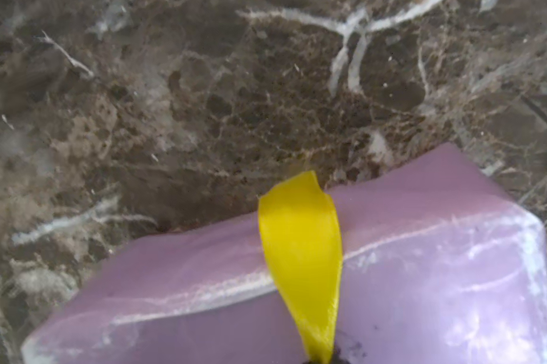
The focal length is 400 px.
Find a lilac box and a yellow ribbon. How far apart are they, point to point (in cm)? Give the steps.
Lilac box: pixel (436, 357), depth ≈ 9.4 cm
Yellow ribbon: pixel (302, 248), depth ≈ 9.3 cm
Difference across the image ≈ 4.0 cm
Depth difference = 9.4 - 9.3 = 0.1 cm
Straight-line distance = √(difference across the image² + depth difference²) = √(4.0² + 0.1²) = 4.0 cm
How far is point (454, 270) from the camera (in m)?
0.092
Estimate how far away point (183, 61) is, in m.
0.163
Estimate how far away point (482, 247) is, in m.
0.091
